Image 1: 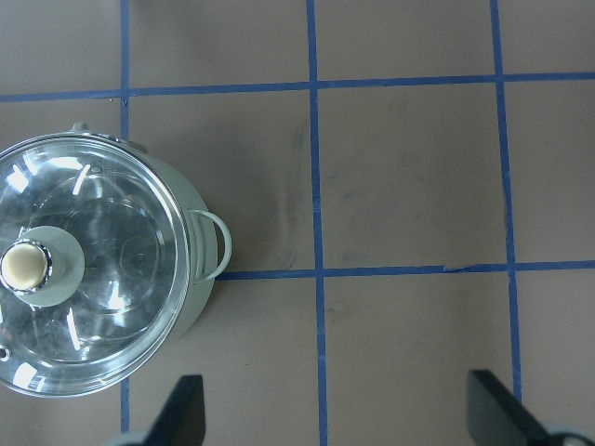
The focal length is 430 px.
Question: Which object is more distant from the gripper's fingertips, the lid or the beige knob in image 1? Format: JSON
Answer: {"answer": "lid"}

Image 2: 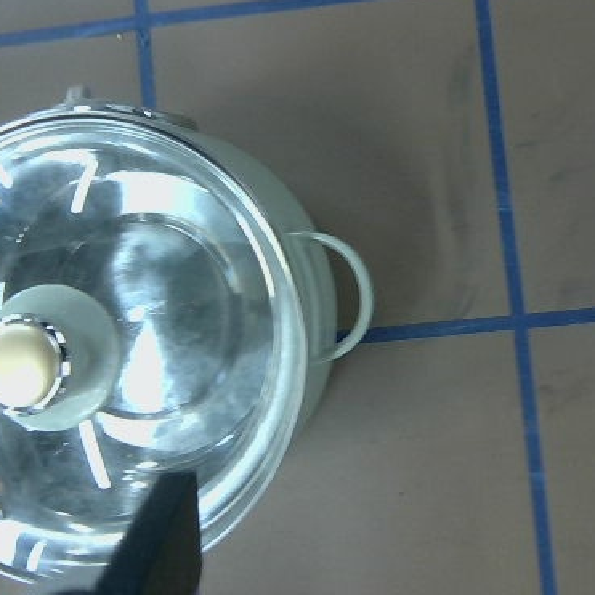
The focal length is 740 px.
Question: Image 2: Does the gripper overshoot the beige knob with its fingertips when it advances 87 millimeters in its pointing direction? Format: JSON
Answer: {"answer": false}

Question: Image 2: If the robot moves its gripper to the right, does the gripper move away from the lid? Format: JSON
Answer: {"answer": true}

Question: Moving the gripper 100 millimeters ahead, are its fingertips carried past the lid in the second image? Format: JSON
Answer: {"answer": false}

